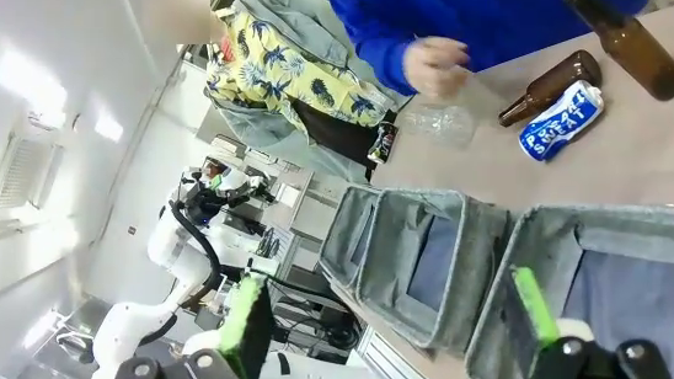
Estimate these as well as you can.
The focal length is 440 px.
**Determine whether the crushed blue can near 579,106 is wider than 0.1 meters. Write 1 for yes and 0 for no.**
0

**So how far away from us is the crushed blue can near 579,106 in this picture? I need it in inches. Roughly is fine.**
21 inches.

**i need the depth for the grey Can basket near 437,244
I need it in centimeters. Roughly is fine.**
79 centimeters.

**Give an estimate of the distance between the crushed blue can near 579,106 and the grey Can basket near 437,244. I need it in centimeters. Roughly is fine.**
37 centimeters.

